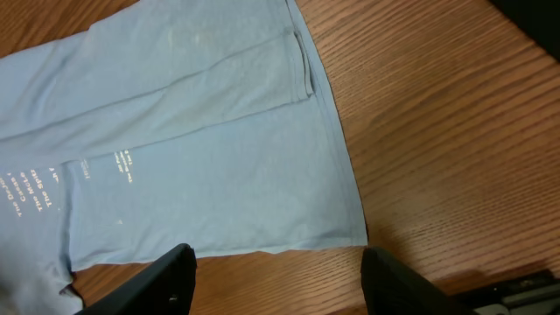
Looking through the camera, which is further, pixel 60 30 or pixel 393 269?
pixel 60 30

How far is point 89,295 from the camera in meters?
0.405

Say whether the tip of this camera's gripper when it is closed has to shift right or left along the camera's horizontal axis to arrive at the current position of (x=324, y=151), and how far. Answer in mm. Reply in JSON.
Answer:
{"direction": "right", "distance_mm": 47}

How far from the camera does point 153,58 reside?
0.306 m

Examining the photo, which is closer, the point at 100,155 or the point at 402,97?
the point at 402,97

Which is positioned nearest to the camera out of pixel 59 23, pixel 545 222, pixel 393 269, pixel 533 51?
pixel 393 269

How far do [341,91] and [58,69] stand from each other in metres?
0.332

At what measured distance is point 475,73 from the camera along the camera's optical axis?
0.802 ft

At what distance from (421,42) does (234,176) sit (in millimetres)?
222

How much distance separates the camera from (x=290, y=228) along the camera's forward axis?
1.021ft

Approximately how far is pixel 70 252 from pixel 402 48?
1.586 ft

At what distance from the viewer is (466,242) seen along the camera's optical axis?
276 mm

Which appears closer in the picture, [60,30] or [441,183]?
[441,183]

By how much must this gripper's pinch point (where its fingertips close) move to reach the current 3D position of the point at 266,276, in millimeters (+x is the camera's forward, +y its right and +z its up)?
(239, -13, -106)

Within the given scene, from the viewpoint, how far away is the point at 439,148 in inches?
10.38

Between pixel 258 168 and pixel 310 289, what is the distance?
15.2cm

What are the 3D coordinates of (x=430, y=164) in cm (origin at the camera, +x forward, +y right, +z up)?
(26.8, 14.5, -0.7)

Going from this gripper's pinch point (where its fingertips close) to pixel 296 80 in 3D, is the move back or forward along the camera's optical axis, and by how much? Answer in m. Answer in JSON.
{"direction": "forward", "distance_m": 0.178}

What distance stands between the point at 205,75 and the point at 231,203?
142mm

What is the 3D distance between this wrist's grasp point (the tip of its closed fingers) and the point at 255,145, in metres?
0.212

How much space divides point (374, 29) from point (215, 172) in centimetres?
21.5

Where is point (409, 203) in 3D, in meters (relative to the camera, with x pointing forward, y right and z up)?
(0.280, 0.131, -0.047)

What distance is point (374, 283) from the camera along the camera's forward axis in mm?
83

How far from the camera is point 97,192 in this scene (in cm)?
36.0

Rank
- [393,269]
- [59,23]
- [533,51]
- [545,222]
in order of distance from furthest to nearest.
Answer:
[59,23] → [545,222] → [533,51] → [393,269]

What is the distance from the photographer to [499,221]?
266 millimetres

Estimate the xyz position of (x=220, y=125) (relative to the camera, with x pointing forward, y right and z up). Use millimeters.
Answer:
(305, -62, 33)
